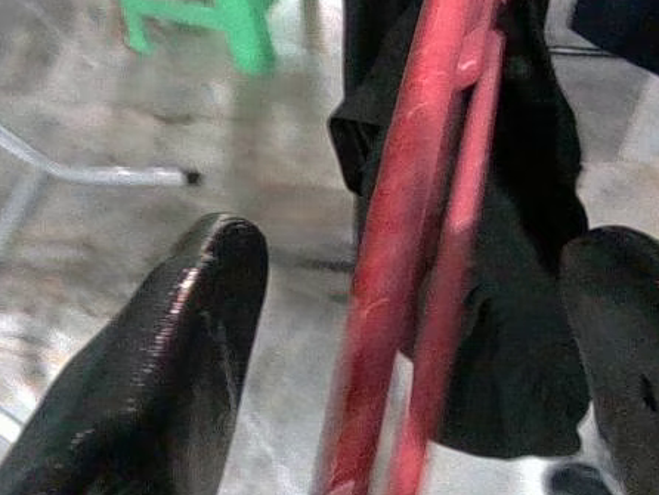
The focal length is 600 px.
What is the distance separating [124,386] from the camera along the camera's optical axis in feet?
0.197

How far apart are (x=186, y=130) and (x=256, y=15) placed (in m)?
0.264

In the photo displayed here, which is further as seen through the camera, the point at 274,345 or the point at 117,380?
the point at 274,345

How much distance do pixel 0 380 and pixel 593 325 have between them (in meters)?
1.015

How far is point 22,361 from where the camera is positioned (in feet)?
3.092

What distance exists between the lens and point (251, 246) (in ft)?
0.301

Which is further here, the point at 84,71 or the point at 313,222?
the point at 84,71

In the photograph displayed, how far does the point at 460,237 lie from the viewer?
120 millimetres

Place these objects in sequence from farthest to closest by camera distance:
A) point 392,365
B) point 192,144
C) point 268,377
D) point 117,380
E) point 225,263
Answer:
point 192,144
point 268,377
point 392,365
point 225,263
point 117,380

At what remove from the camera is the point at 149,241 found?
1024mm

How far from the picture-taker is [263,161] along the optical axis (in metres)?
1.093

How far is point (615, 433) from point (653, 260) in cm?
2.4

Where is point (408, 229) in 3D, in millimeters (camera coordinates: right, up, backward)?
(15, 3, -111)

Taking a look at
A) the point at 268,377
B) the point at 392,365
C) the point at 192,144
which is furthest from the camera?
the point at 192,144

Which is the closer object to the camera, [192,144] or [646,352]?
[646,352]

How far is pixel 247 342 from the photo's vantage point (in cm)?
8.9

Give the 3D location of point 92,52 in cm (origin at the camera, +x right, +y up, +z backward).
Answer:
(-50.8, 41.9, -129.1)

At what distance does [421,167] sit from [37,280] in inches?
40.29

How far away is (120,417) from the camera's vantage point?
5.8 cm

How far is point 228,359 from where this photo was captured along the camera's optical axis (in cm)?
7.7

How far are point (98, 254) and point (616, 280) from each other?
1.035 meters

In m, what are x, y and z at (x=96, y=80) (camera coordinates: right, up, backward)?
(-0.480, 0.345, -1.246)
